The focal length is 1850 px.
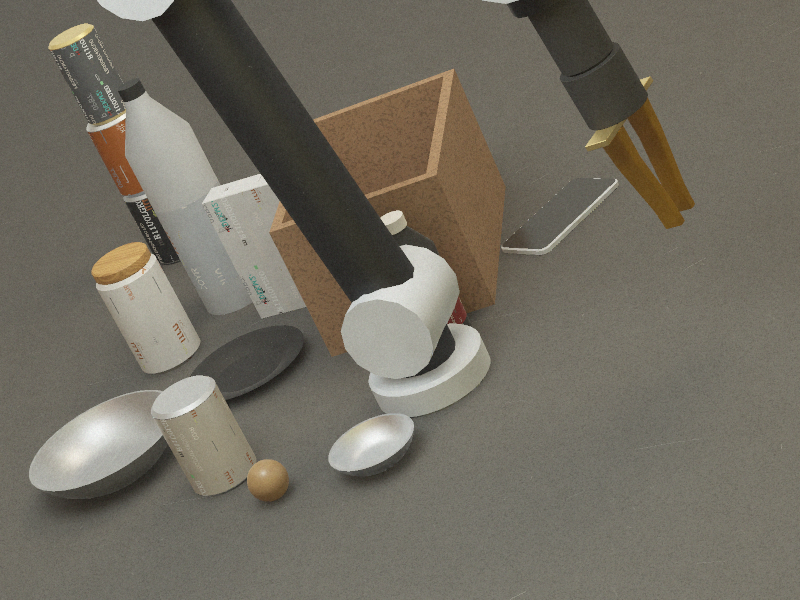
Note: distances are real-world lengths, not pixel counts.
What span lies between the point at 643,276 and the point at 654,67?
22.07 inches

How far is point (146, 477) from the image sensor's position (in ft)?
6.700

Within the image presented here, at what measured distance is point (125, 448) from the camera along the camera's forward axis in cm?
211.5

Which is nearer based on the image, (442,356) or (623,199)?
(442,356)

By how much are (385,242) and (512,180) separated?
0.492m

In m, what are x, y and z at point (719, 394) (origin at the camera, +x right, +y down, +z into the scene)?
(0.297, 0.088, 1.718)

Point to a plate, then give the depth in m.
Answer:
[251, 359], 2.180 m

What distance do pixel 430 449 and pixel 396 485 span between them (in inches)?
2.24

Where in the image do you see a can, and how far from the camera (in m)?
(89, 73), 2.425 m

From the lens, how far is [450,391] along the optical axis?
1893 mm

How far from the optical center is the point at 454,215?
2.007 meters

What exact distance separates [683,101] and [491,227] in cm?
33.5

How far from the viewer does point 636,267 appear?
78.54 inches

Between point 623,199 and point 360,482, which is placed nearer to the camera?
point 360,482

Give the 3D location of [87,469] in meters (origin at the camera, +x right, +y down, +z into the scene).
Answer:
(-0.356, 0.193, 2.106)

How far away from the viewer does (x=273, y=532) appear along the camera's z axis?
183.2cm

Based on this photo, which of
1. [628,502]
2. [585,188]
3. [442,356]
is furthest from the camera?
[585,188]

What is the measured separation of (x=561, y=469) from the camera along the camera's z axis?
171.8cm

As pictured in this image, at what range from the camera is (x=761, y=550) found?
58.97 inches
